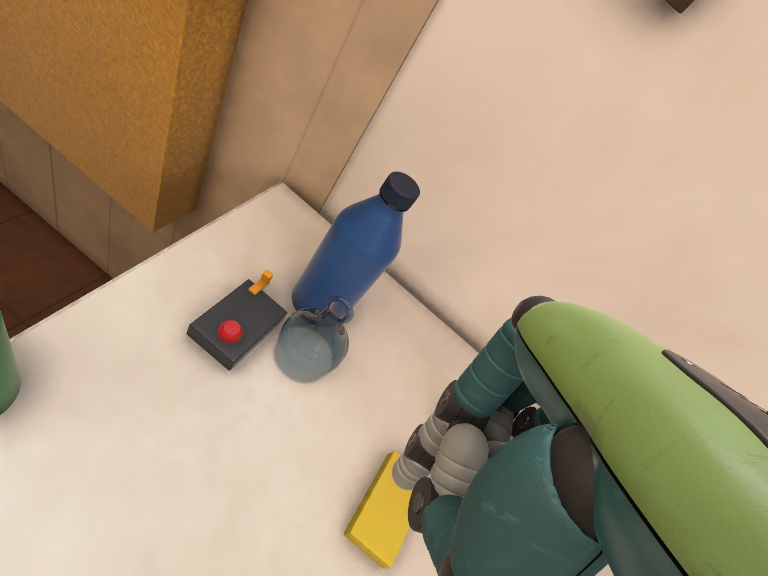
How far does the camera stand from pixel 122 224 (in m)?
1.250

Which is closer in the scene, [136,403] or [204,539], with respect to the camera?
[204,539]

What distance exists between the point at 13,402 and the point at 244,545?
0.300 metres

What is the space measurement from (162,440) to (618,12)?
2.406ft

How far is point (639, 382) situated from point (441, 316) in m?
0.796

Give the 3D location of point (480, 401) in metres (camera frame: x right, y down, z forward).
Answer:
(0.033, 0.039, 0.148)

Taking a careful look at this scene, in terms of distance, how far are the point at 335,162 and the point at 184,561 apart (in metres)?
0.627

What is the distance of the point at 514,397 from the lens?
16.4 centimetres

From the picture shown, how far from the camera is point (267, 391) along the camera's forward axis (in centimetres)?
61.3

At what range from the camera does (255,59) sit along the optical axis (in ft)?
2.447

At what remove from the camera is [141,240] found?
125.0 cm

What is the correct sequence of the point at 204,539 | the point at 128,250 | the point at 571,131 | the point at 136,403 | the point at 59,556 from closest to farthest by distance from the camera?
the point at 59,556
the point at 204,539
the point at 136,403
the point at 571,131
the point at 128,250

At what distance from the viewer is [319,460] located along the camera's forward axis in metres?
0.596

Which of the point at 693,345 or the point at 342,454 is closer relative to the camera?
the point at 342,454

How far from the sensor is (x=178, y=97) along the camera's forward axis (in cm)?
72.1

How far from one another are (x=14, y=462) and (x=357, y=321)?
474mm

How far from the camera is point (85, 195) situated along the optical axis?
4.124 feet

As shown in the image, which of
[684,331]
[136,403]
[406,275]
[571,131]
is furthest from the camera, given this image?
[406,275]

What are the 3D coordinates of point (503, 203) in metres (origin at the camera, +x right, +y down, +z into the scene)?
(0.190, -0.134, 0.686)

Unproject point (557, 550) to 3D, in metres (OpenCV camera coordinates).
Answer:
(0.034, 0.052, 0.085)

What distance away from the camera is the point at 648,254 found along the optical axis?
0.626 metres

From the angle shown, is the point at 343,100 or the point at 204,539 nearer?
the point at 204,539

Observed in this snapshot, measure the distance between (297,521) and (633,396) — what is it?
0.555 meters
